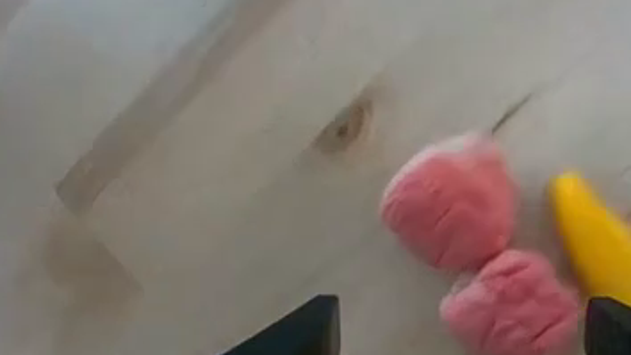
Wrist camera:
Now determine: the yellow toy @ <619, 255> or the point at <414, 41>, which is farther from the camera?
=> The point at <414, 41>.
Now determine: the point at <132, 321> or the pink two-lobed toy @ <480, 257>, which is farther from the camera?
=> The point at <132, 321>.
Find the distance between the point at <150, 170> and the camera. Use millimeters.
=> About 160 mm.
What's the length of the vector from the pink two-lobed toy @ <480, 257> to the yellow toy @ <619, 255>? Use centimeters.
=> About 3.2 cm.
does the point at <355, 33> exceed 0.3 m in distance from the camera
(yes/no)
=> No.
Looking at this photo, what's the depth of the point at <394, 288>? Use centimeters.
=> About 14.0 cm.
